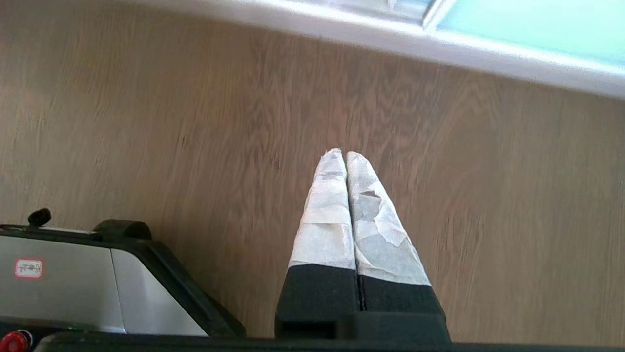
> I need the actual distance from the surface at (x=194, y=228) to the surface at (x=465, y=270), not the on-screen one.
~57.8 centimeters
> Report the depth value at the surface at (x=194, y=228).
~65.2 centimeters
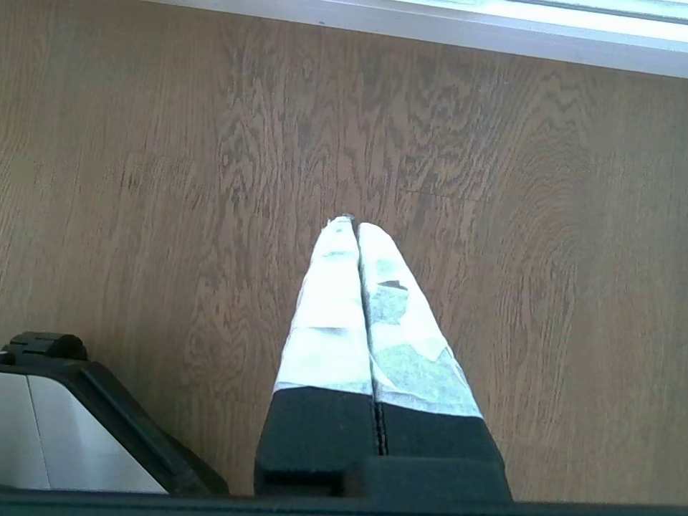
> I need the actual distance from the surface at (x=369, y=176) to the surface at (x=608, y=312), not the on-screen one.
~40.2 centimeters
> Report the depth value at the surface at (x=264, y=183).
~66.7 centimeters
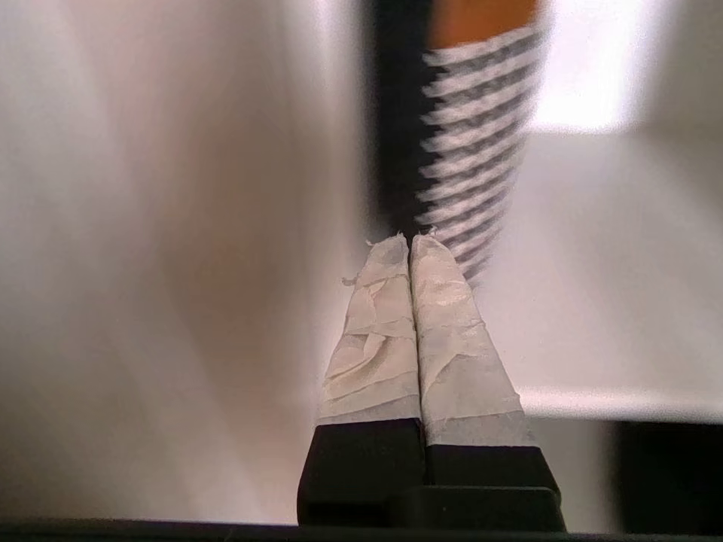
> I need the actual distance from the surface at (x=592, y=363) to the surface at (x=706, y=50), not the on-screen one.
~27.9 centimeters
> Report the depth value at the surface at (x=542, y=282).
~46.2 centimeters
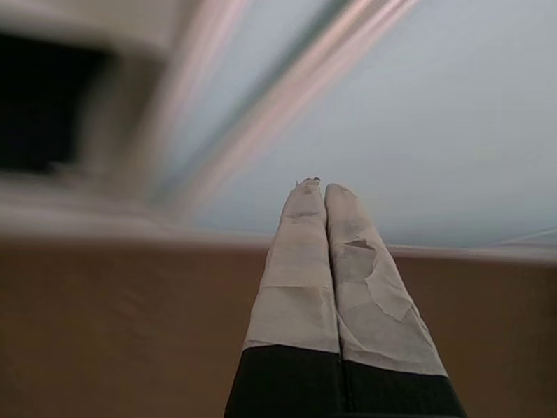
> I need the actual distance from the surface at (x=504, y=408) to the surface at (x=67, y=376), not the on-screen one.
~109.7 centimeters
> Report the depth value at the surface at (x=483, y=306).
~129.6 centimeters
